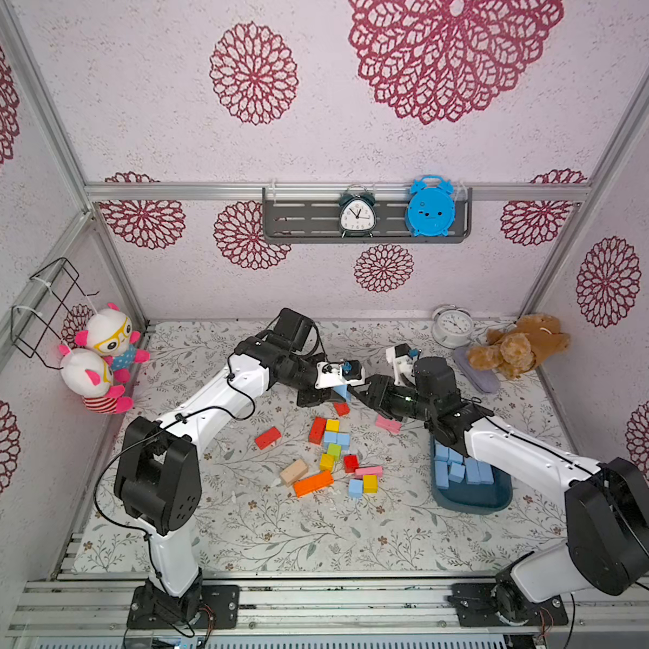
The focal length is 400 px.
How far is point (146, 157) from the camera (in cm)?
90.2
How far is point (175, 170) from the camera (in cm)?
92.2
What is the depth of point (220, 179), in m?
0.938
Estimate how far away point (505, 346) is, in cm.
98.5
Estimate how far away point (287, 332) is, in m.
0.697
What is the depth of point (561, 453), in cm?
51.8
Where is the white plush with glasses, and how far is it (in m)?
(108, 332), 0.948 m
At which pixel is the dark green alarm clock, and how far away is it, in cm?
(357, 214), 92.0 cm
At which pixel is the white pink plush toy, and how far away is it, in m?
(83, 371), 0.842 m
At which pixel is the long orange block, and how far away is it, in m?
(305, 486), 0.907 m
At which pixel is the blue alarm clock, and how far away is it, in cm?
(432, 203), 91.2 cm
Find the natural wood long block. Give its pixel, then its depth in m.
(296, 470), 0.910 m
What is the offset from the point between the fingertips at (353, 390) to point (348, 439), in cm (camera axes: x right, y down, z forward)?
-0.3, 12.5, 10.7
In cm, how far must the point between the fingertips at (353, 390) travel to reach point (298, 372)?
16.7
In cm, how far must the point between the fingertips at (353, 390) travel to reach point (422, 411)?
17.3
